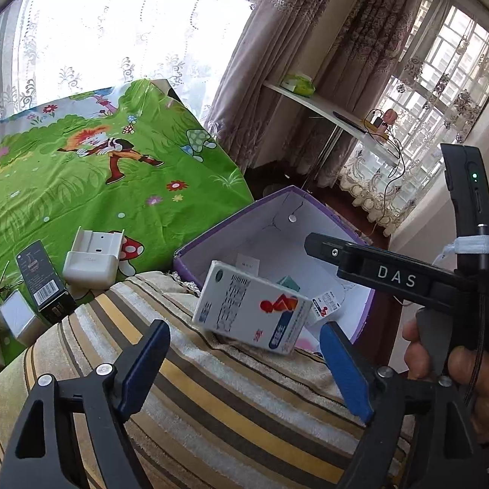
| the green sheet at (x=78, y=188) camera distance | 29 centimetres |
| closer to viewer the purple box vs the striped cushion | The striped cushion |
| the white carton at (x=252, y=306)_width | 4 centimetres |
| the purple box at (x=210, y=234) ↔ the white plastic holder at (x=92, y=260) distance | 16 centimetres |
| 3D dist the black carton at (x=44, y=282) to the striped cushion at (x=210, y=406) | 19 centimetres |
